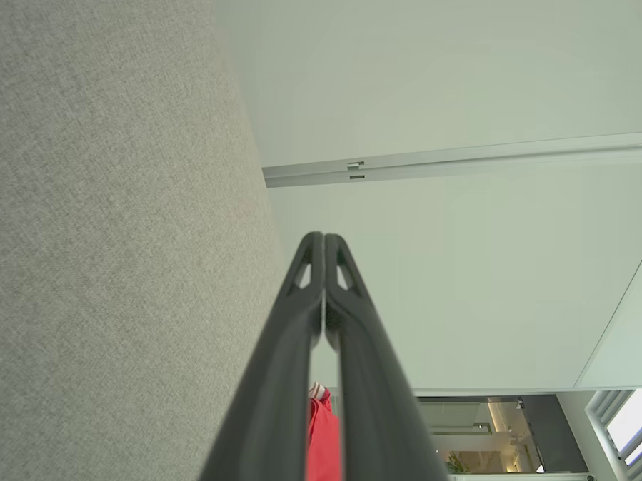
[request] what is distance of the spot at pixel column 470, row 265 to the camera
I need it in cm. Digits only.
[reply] 90.1
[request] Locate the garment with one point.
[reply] column 322, row 444
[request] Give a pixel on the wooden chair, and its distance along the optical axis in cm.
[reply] Not found.
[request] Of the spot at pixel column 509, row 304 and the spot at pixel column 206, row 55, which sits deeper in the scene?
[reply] spot at pixel column 509, row 304
